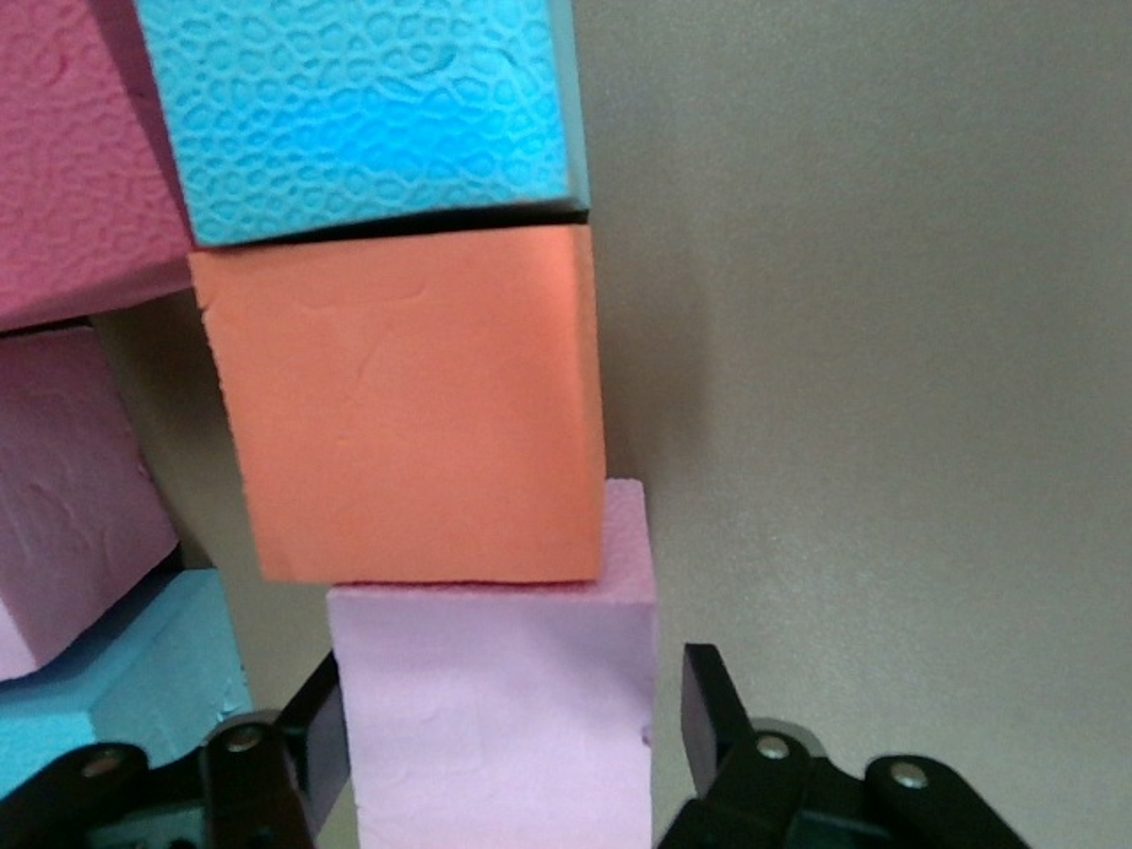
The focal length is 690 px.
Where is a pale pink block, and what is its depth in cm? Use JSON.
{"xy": [487, 743], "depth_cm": 13.0}
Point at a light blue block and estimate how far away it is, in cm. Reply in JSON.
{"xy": [365, 115], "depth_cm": 9.8}
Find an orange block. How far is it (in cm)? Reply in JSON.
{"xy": [418, 418], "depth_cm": 11.2}
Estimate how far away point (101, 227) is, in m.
0.108
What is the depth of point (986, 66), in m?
0.143
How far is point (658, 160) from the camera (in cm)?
15.3
